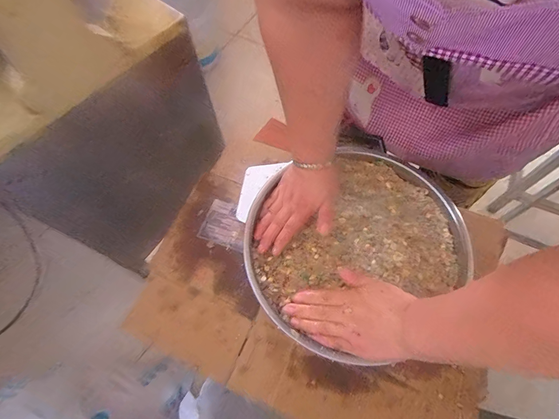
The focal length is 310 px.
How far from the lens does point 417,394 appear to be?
448 millimetres

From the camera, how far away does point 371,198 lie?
0.530 m

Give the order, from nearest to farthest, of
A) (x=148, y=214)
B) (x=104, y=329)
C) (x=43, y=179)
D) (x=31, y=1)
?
(x=31, y=1) < (x=43, y=179) < (x=148, y=214) < (x=104, y=329)

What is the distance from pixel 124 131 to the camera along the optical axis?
0.581 m

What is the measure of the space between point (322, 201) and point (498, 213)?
0.969m

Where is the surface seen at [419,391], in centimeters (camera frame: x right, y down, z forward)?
(20.0, 26.2, 44.9)

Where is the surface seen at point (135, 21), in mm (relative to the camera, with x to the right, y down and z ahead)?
(-245, -322, 527)

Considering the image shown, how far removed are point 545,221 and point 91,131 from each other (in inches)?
60.76

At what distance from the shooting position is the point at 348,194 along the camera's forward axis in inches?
20.78

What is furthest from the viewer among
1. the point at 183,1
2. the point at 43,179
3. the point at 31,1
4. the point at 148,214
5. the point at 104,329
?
the point at 183,1

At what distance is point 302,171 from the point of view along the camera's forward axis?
47.4 cm

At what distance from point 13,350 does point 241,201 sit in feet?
2.999

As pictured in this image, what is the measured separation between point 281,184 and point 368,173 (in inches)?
6.22

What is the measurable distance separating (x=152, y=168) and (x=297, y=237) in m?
0.398

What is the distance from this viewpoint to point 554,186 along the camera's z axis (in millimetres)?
738

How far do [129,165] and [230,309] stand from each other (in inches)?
14.65

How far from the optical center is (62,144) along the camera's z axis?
1.614ft

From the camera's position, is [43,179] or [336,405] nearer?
[336,405]

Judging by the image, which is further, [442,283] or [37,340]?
[37,340]

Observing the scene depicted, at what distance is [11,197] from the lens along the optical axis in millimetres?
487

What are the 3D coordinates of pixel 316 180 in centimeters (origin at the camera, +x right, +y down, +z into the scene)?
(5.5, -4.3, 45.9)

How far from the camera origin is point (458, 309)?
0.305 metres

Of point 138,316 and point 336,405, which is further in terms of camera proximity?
point 138,316
